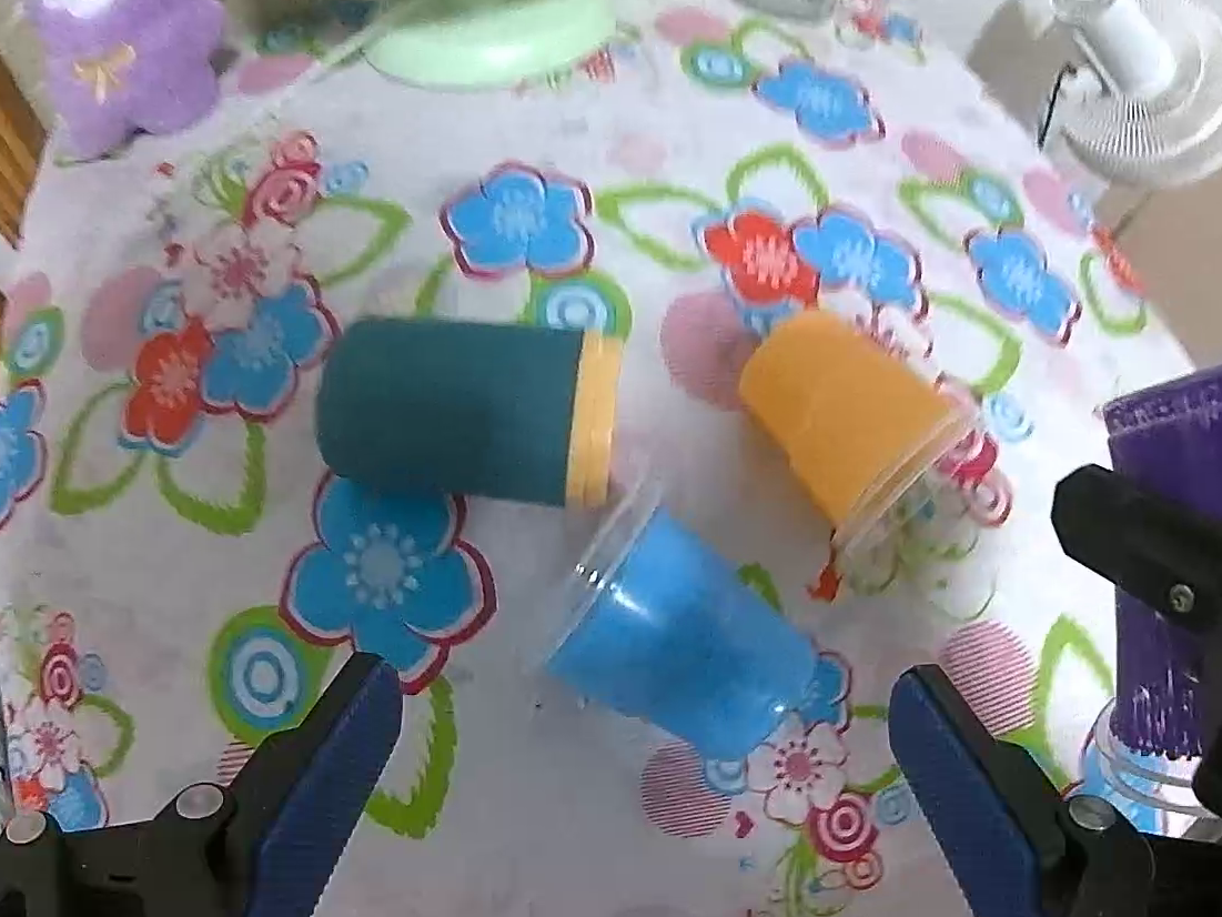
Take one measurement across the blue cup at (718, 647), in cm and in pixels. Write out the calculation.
True span ≈ 5.2 cm
Edge pixels: (658, 729), (758, 594)
Apparent span = √((758 - 658)² + (729 - 594)²) = 168 px
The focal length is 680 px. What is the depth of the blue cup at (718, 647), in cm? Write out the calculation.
Distance = focal length · true span / apparent span = 680 · 5.2 / 168 = 21.0 cm
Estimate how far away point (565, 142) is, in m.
0.342
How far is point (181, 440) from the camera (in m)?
0.258
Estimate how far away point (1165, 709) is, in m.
0.094
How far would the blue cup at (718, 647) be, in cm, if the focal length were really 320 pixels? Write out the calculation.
Distance = focal length · true span / apparent span = 320 · 5.2 / 168 = 9.9 cm
